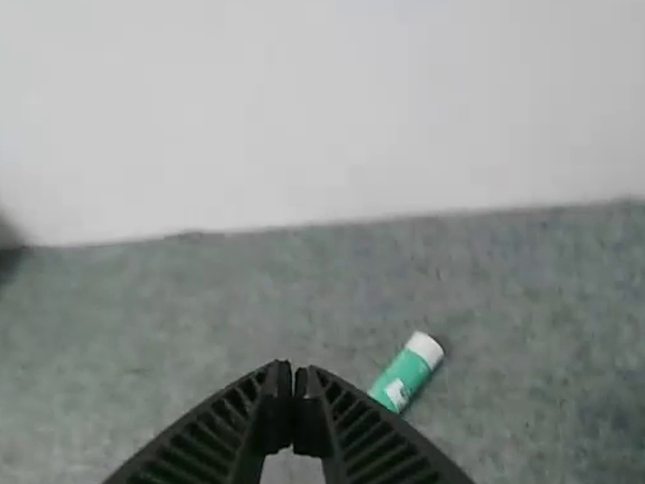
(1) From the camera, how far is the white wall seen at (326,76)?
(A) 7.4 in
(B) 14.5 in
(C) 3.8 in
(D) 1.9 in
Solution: B
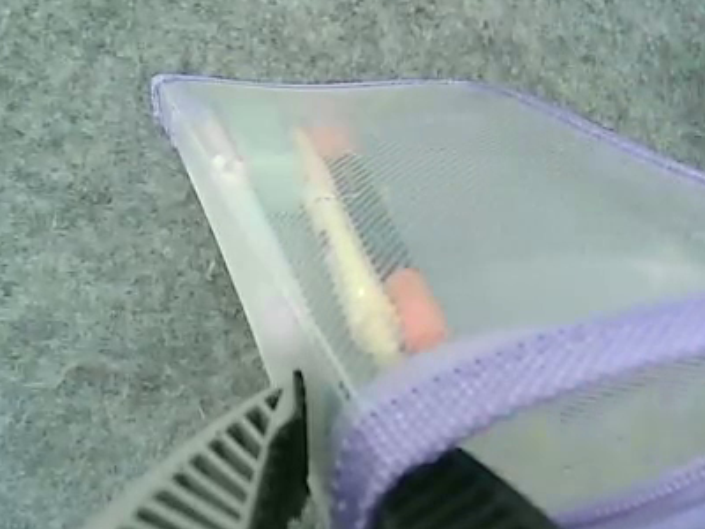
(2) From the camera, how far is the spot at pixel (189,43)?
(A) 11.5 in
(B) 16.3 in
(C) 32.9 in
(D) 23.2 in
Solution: A
